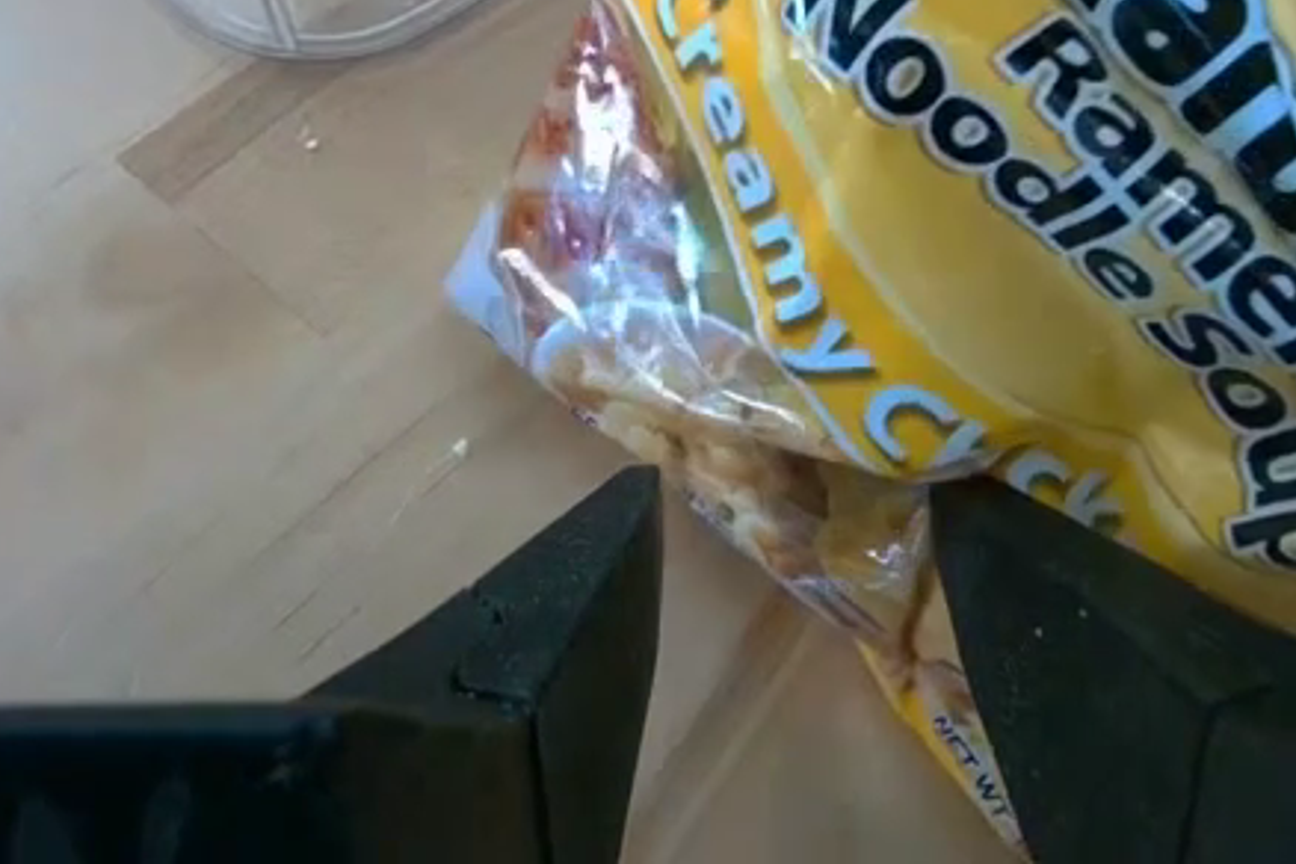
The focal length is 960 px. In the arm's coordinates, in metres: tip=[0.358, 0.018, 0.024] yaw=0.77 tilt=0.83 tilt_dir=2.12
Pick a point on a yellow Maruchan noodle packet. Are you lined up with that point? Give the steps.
Yellow Maruchan noodle packet: pixel (977, 105)
Where the gripper would land, going straight down: (807, 507)
Offset right in the picture ≈ 0.002 m
Offset up in the picture ≈ 0.022 m
Picture right, in the arm's axes = (cos(yaw), sin(yaw)) = (cos(0.77), sin(0.77)) = (0.718, 0.696)
Picture up, in the arm's axes = (-sin(yaw), cos(yaw)) = (-0.696, 0.718)
Move = offset right × picture right + offset up × picture up = 0.002 × (0.718, 0.696) + 0.022 × (-0.696, 0.718) = (-0.014, 0.017) m
Goal = tip + move = (0.358, 0.018) + (-0.014, 0.017) = (0.344, 0.035) m
Length of the move = √((-0.014)² + 0.017²) = 0.022 m
Lined up (within 0.02 m)? 0.022 ≥ 0.02, so no
